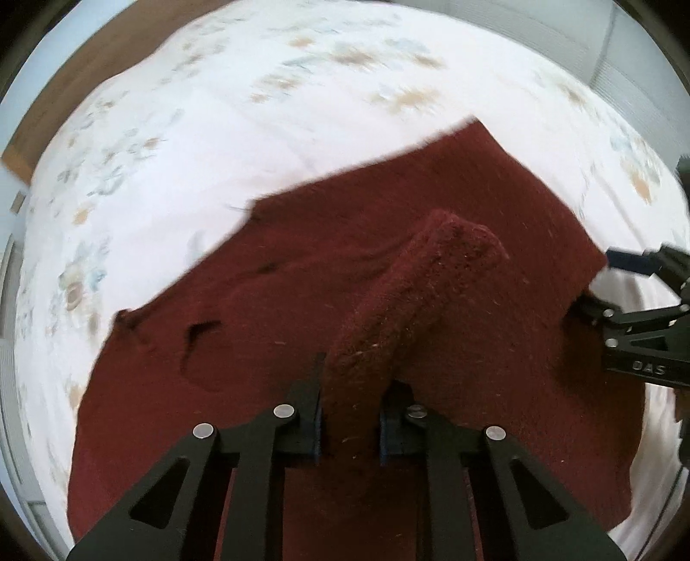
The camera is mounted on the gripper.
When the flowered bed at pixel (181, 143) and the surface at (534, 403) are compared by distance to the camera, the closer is the surface at (534, 403).
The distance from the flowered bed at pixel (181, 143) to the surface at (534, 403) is 42 centimetres.
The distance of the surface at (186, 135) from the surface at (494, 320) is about 38 centimetres.
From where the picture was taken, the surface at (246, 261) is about 16 centimetres away.
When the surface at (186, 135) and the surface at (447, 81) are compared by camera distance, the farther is the surface at (186, 135).
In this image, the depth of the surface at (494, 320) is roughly 13 centimetres.
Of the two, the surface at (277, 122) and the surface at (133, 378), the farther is the surface at (277, 122).
